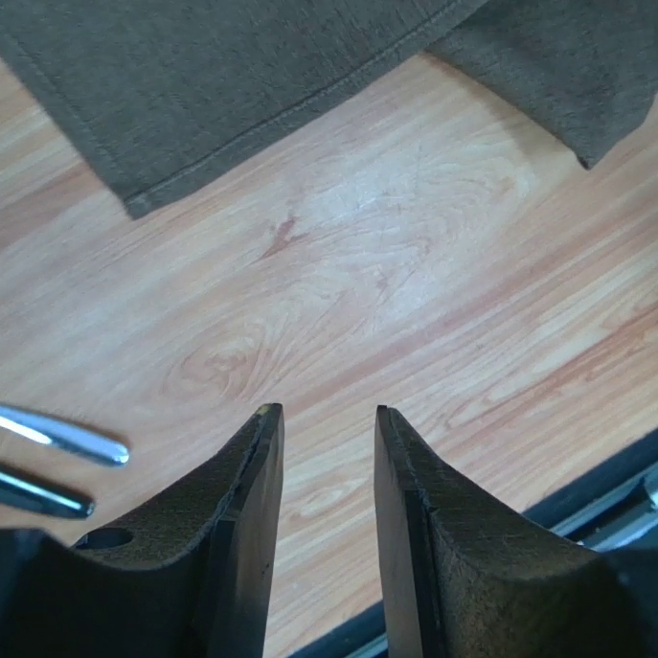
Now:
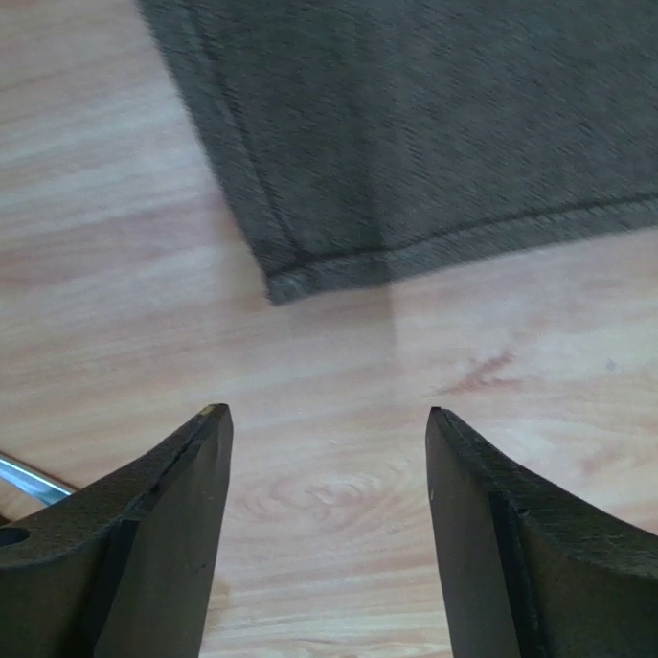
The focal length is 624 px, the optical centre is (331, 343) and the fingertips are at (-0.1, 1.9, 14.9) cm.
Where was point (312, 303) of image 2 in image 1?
[159, 218]
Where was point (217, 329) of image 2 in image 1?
[107, 254]
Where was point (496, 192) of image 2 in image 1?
[238, 116]
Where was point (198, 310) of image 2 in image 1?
[92, 244]
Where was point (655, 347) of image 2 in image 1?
[377, 185]
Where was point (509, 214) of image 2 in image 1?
[250, 126]
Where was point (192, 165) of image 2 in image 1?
[63, 148]
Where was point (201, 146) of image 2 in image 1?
[64, 135]
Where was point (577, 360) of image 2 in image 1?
[335, 208]
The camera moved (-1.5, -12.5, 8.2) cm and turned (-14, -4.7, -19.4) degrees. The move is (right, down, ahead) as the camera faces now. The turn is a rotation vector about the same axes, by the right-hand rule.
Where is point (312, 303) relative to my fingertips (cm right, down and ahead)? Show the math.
Match in image 1: (159, 218)
Lens distortion: small
Without the rotation = (159, 218) rotated by (14, 4.7, 19.4) degrees = (281, 7)
Shift in y = 7 − 303 = -296 px
Pixels from centre = 7 − 343 = -336 px
Depth = (focal length × move down − pixels from centre × move ahead) / shift = (624 × (-12.5) − (-336) × 8.2) / (-296) = (-7800 − (-2755.2)) / (-296) = -5044.8 / (-296) = 17.0 cm
Right of the camera = (x − centre x) × depth / focal length = (312 − 331) × 17.0 / 624 = -0.5 cm
Down from the camera = (y − centre y) × depth / focal length = (303 − 343) × 17.0 / 624 = -1.1 cm
From the fingertips = (right, down, depth) − fingertips = (-0.5, -1.1, 17.0) − (-0.1, 1.9, 14.9) = (-0.4, -3.0, 2.1) cm
If I closed now, would that point be between the fingertips? no
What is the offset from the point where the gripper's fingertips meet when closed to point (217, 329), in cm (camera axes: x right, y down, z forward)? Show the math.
Match in image 1: (107, 254)
Lens distortion: small
Without the rotation = (107, 254) rotated by (14, 4.7, 19.4) degrees = (218, 29)
Shift in y = 29 − 329 = -300 px
Pixels from centre = 29 − 343 = -314 px
Depth = (focal length × move down − pixels from centre × move ahead) / shift = (624 × (-12.5) − (-314) × 8.2) / (-300) = (-7800 − (-2574.8)) / (-300) = -5225.2 / (-300) = 17.4 cm
Right of the camera = (x − centre x) × depth / focal length = (217 − 331) × 17.4 / 624 = -3.2 cm
Down from the camera = (y − centre y) × depth / focal length = (329 − 343) × 17.4 / 624 = -0.4 cm
From the fingertips = (right, down, depth) − fingertips = (-3.2, -0.4, 17.4) − (-0.1, 1.9, 14.9) = (-3.1, -2.3, 2.5) cm
If I closed now, would that point be between the fingertips? no
